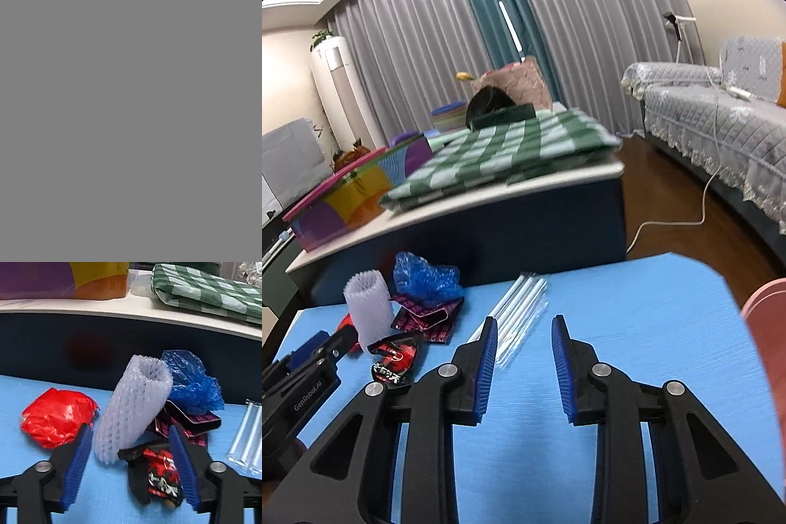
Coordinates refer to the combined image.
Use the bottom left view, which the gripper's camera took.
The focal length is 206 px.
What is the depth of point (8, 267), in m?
0.206
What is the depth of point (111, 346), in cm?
22.1
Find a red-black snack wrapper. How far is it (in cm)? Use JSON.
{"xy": [161, 476], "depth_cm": 14.6}
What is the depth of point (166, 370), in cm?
16.4
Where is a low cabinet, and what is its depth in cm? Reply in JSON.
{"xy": [98, 345], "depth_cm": 22.2}
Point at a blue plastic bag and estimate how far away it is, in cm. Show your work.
Position in the image: (191, 382)
Edges: (187, 350), (198, 415)
Apparent size = √((198 − 187)² + (415 − 350)²) = 66 px
Real size ≈ 6.4 cm
Depth = focal length × real size / apparent size = 206 × 6.4 / 66 = 20.0 cm
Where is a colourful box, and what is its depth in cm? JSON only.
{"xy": [51, 272], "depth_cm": 21.0}
